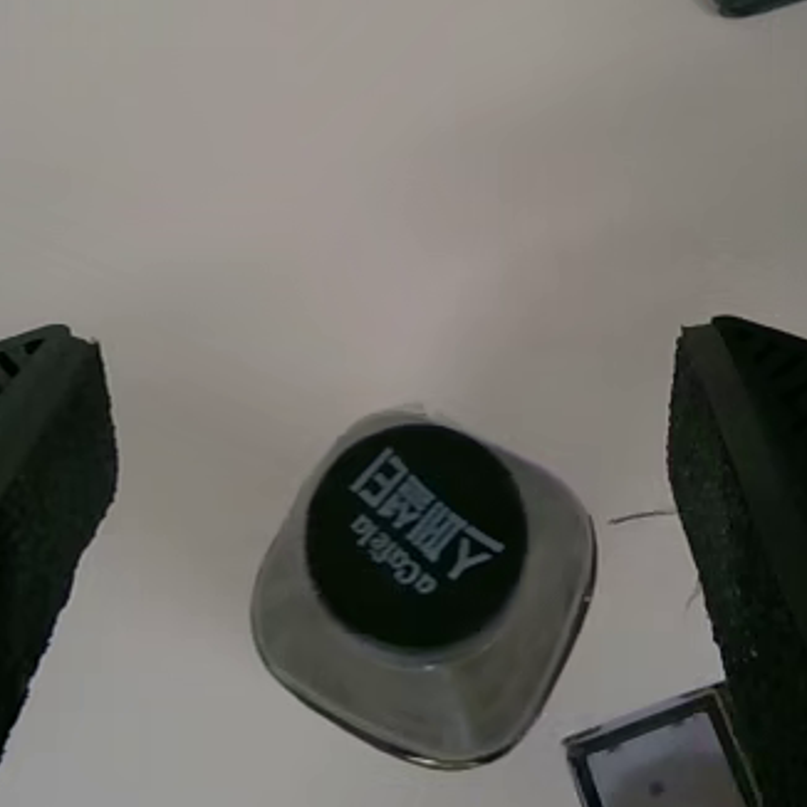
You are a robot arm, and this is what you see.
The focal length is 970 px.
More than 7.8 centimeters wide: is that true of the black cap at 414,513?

no

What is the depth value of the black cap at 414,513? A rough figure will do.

16 centimeters

